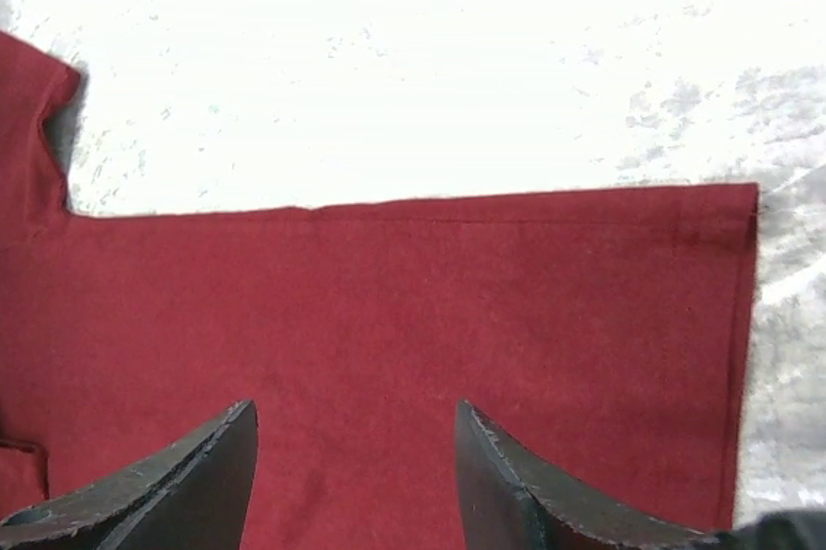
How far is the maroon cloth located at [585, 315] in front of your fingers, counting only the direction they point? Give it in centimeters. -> 7.1 cm.
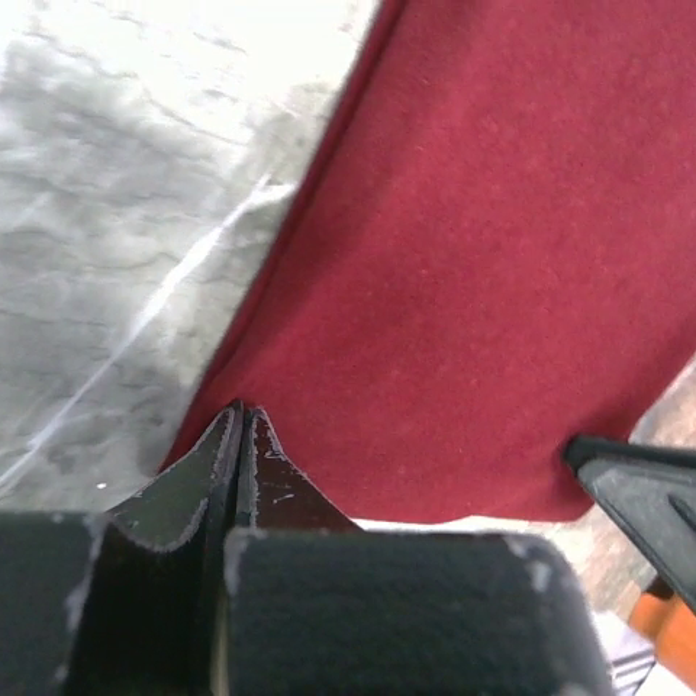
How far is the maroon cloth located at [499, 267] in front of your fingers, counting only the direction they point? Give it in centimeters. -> 5.6 cm.
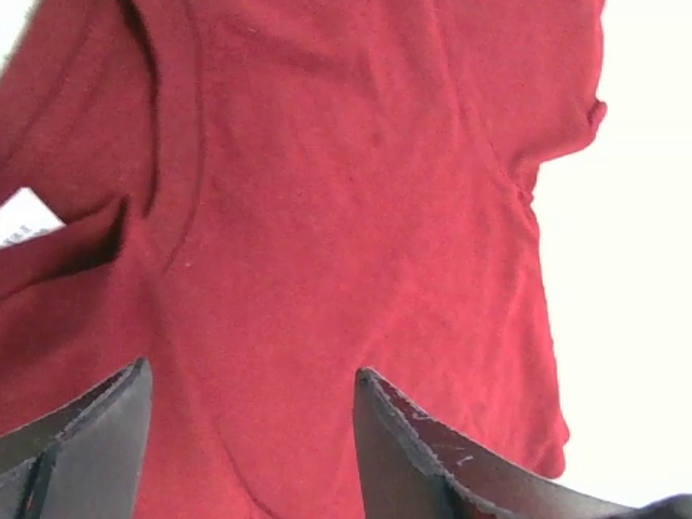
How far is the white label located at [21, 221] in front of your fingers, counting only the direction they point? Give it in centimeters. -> 6.2 cm.
